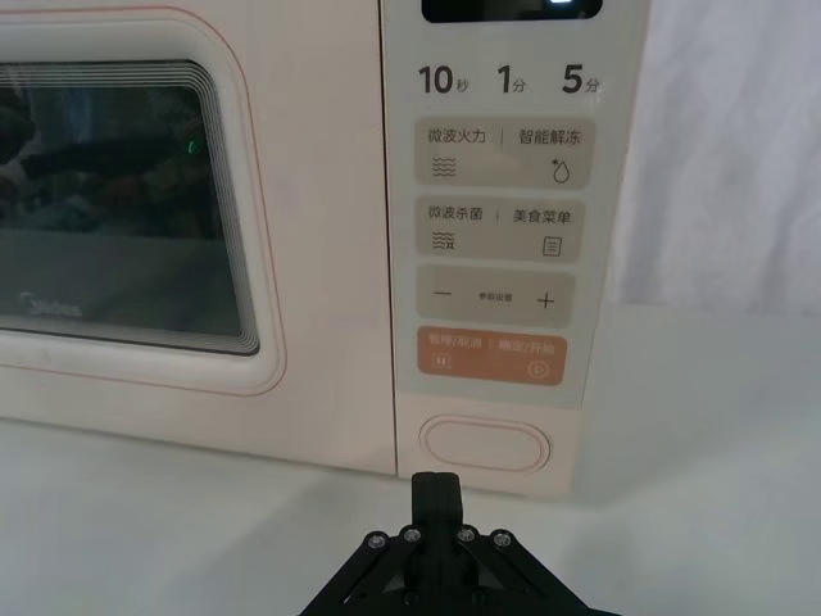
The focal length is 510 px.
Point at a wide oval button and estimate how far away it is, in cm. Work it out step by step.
Position in the image: (486, 445)
Edge pixels: (418, 436), (548, 451)
Apparent span = sqrt((548 - 418)^2 + (451 - 436)^2) = 131 px
Real span: about 5.8 cm
Depth = focal length * real span / apparent span = 510 * 5.8 / 131 = 22.6 cm
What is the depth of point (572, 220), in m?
0.171
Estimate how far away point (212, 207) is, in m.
0.204
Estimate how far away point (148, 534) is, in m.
0.232
